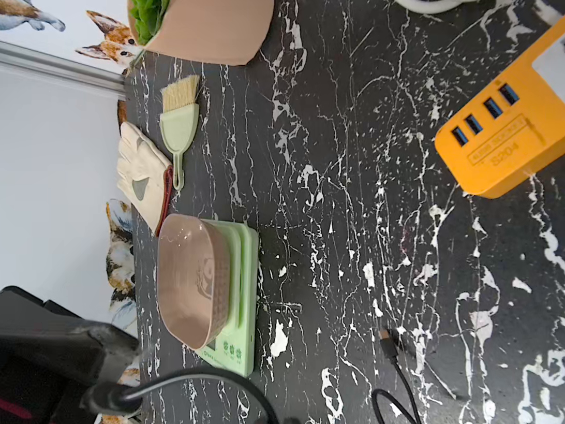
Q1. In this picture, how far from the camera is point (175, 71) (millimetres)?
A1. Approximately 591 mm

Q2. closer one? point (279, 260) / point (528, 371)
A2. Point (528, 371)

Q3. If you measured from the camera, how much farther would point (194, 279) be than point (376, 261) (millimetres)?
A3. Approximately 160 mm

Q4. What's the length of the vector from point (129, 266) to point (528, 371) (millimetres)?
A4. Approximately 787 mm

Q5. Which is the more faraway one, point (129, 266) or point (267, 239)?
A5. Point (129, 266)

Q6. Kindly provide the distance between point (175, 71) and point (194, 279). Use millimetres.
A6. Approximately 334 mm

